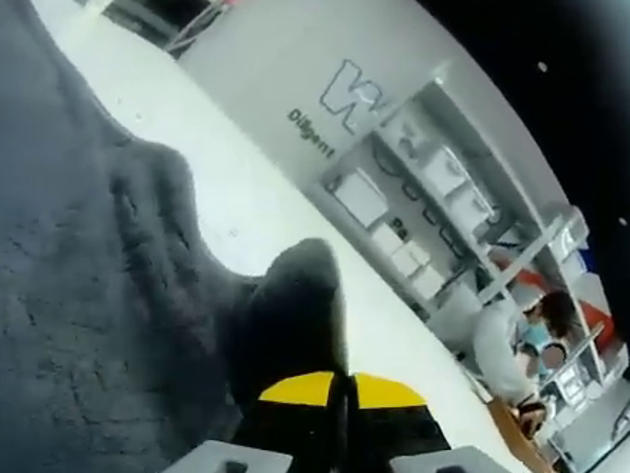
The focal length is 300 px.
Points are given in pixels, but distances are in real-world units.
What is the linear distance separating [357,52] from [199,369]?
2709 millimetres

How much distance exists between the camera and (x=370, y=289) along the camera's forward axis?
0.696m

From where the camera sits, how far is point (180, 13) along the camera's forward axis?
251.1 cm

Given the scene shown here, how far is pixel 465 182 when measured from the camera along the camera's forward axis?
189.7cm

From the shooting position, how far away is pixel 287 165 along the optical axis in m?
2.553

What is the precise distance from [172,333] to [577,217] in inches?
113.51

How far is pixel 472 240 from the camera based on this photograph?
6.357 feet

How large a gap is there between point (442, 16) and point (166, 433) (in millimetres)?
3138

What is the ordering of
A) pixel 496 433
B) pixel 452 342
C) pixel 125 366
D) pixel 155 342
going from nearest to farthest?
pixel 125 366 → pixel 155 342 → pixel 496 433 → pixel 452 342

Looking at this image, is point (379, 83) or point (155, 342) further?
point (379, 83)

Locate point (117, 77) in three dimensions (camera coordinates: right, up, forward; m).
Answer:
(-0.307, 0.240, 0.343)

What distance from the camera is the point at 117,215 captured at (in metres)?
0.173

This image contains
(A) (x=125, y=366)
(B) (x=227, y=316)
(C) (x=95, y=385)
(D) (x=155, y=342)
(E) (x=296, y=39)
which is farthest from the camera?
(E) (x=296, y=39)

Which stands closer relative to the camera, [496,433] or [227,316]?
[227,316]

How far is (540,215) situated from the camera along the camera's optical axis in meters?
2.273

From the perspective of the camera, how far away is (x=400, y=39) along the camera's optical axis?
2.190 meters

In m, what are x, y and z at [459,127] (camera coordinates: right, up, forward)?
(1.103, 0.844, 2.043)

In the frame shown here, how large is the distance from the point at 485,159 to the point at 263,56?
6.649ft

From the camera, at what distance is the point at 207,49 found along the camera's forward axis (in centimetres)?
217.7

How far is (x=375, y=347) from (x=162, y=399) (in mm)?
354

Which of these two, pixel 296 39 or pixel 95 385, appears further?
pixel 296 39

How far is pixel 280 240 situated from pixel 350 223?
1673 mm

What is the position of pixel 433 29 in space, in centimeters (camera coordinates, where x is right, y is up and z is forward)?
(104.9, 190.6, 213.7)
